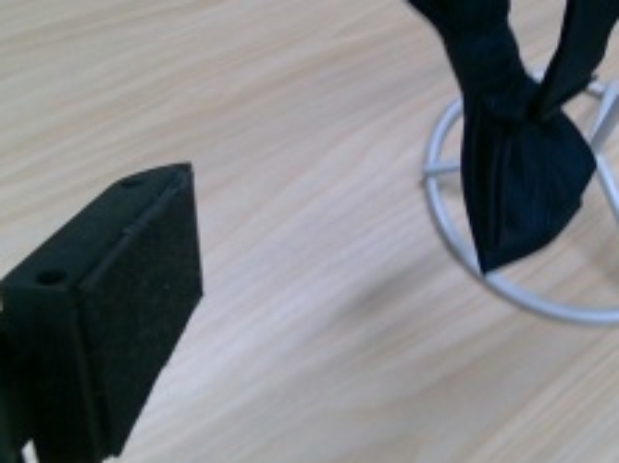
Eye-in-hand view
Q: 69 cm: is the spot at x=173, y=20 farther than that from the camera?
A: No.
Q: 50 cm: is the spot at x=420, y=253 farther than that from the camera?
A: No.
Q: 27 cm: is the spot at x=492, y=26 farther than that from the camera?
A: No.
